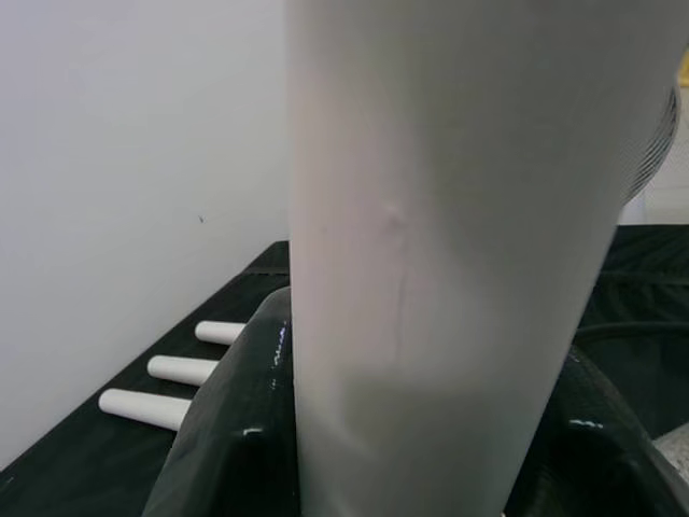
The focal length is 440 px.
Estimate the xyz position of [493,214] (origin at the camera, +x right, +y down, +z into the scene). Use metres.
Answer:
(0.016, -0.005, 0.050)

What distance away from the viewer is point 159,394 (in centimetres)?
45.2

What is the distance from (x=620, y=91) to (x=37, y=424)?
0.528 m

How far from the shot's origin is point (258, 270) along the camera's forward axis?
2.175 feet

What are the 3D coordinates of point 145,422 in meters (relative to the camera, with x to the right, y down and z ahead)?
(-0.195, 0.160, 0.413)

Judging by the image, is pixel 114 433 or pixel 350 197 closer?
pixel 350 197

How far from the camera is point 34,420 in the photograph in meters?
0.416

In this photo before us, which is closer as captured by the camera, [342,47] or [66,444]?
[342,47]

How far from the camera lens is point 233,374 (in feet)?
0.202

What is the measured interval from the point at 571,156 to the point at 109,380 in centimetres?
54.9

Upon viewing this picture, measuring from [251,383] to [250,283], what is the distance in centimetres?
58.6

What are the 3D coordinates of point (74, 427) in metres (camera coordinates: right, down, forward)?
(-0.283, 0.177, 0.445)

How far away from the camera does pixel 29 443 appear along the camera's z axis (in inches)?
16.14

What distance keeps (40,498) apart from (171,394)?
131 mm

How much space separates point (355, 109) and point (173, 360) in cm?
48.5

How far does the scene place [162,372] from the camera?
466mm

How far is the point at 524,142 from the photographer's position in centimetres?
4.6

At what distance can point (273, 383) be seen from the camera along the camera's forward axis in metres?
0.059

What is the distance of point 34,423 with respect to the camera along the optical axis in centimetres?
41.5

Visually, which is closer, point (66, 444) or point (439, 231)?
point (439, 231)

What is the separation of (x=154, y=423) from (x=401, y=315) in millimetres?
422
